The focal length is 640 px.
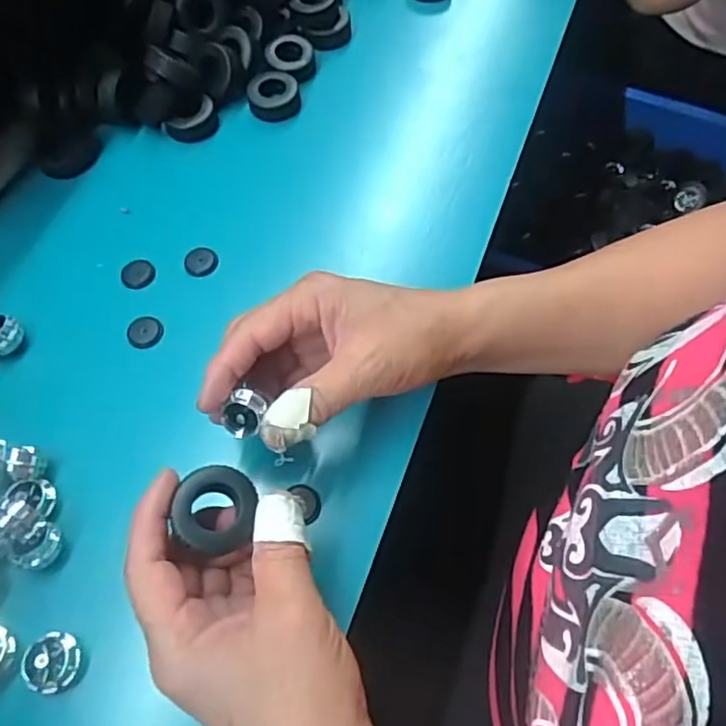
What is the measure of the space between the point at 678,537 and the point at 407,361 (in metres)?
0.139

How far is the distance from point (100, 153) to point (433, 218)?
0.819 ft

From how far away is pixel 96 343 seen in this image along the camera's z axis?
1.311 ft

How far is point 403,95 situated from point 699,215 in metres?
0.233

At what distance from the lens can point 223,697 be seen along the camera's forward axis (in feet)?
0.800

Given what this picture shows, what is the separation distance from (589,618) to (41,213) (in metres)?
0.440

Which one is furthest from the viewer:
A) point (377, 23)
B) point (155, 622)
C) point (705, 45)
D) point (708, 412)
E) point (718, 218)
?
point (705, 45)

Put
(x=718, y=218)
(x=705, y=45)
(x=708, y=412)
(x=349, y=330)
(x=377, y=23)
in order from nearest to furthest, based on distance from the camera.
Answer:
(x=708, y=412) < (x=349, y=330) < (x=718, y=218) < (x=377, y=23) < (x=705, y=45)

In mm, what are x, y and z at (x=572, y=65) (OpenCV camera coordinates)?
(235, -334, 718)

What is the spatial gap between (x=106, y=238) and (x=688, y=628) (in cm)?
40.2

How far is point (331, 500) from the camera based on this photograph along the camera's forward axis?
1.158 ft

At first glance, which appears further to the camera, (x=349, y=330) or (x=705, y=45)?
(x=705, y=45)

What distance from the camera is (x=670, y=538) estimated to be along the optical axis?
0.215 meters

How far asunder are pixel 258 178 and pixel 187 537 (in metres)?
0.268

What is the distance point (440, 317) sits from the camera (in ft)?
1.037

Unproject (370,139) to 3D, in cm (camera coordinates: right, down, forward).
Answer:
(0.6, -16.2, 46.5)

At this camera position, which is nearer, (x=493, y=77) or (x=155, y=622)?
(x=155, y=622)

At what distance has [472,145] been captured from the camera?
46.0 cm

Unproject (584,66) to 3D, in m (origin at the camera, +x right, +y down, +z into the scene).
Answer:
(0.250, -0.334, 0.722)

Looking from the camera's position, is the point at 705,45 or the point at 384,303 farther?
the point at 705,45

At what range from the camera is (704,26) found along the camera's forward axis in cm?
70.8

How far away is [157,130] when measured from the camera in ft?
1.578

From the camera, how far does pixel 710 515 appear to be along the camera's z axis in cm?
20.1
